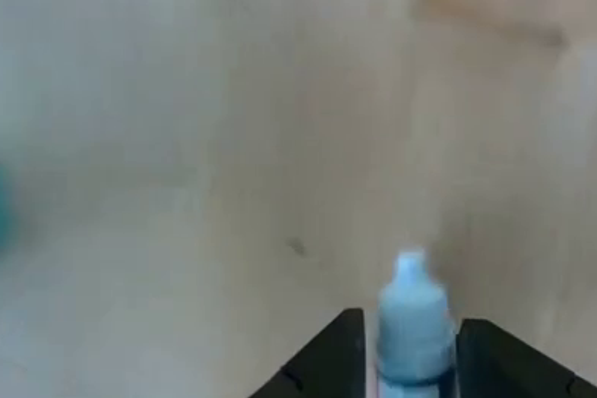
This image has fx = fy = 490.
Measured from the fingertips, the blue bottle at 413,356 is 0.4 in away.
